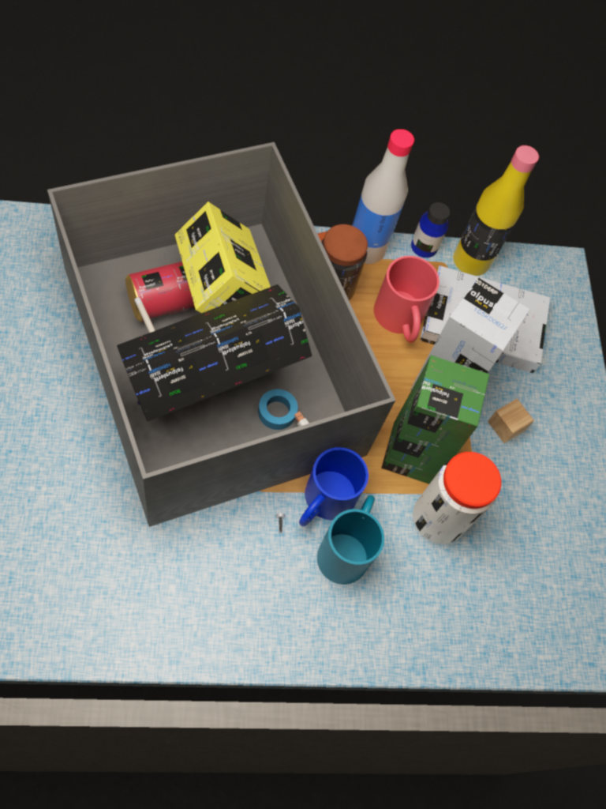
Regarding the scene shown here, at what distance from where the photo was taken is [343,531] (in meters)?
1.052

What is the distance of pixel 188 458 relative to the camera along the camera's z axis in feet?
3.553

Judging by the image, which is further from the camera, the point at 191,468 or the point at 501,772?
the point at 501,772

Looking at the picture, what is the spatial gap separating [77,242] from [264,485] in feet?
1.371

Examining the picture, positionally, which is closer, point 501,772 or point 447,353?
point 447,353

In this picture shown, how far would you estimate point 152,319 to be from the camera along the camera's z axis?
116.5cm

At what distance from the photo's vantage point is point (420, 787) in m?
1.542

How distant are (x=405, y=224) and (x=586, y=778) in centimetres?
129.9

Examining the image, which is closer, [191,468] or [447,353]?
[191,468]

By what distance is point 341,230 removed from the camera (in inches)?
44.74

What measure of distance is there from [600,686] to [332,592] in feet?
1.141

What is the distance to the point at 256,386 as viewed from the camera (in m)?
1.141

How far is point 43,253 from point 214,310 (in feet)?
1.118

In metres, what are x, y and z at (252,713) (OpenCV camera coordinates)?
(-0.041, 0.253, 0.686)

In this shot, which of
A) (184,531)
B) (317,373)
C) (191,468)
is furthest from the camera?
(317,373)

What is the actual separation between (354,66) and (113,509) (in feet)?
5.595

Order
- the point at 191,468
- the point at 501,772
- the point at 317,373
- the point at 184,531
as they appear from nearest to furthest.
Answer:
the point at 191,468, the point at 184,531, the point at 317,373, the point at 501,772

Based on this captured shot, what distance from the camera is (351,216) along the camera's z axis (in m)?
2.094

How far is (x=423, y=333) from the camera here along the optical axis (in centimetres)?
121.3

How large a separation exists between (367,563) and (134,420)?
14.22 inches

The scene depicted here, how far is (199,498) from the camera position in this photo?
1.014 meters

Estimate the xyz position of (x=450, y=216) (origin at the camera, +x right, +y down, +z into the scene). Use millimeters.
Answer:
(377, -477, 2135)

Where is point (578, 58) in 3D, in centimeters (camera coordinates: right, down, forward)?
(80.8, -101.4, 245.5)
